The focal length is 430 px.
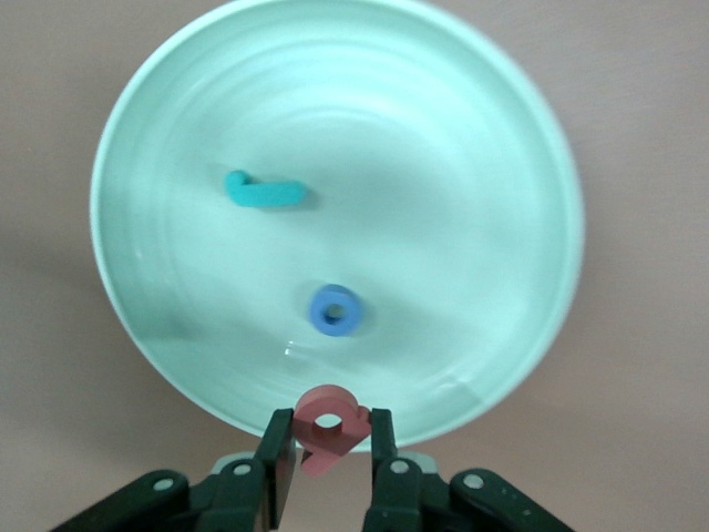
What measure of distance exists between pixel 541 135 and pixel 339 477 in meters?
0.214

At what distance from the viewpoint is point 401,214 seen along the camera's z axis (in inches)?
7.40

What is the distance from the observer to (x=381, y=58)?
16.1cm

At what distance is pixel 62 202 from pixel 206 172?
0.077m

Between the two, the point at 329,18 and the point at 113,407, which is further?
the point at 113,407

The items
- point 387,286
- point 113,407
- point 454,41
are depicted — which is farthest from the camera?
point 113,407

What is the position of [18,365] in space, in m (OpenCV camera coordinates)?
(-0.191, 0.053, 0.239)

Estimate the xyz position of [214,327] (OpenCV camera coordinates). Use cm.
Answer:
(-7.1, 2.8, 21.1)

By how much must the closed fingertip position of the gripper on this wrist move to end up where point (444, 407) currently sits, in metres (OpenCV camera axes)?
(0.052, 0.004, 0.043)

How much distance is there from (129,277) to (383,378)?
0.129 m

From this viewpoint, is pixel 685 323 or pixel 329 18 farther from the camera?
pixel 685 323

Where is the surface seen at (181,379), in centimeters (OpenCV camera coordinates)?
(-8.5, 5.2, 20.5)

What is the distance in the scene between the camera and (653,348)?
0.693 ft

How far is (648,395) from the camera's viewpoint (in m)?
0.221

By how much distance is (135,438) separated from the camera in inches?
10.04

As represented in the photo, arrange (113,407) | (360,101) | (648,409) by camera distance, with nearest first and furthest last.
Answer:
1. (360,101)
2. (648,409)
3. (113,407)

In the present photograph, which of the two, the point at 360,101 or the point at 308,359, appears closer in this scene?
the point at 360,101

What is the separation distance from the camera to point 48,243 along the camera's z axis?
210 mm

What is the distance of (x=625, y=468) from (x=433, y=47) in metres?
0.244

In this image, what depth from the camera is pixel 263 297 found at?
20.7cm

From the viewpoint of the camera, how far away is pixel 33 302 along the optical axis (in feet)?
0.731

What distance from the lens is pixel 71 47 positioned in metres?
0.175

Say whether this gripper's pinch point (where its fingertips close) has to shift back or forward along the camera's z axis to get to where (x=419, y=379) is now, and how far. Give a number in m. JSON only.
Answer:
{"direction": "forward", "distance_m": 0.049}

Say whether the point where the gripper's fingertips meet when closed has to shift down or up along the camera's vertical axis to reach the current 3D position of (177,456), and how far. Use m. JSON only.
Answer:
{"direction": "down", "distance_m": 0.050}

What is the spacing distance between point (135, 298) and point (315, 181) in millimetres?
97

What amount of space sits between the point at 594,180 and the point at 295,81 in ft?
0.432

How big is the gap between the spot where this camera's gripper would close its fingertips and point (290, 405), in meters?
0.061
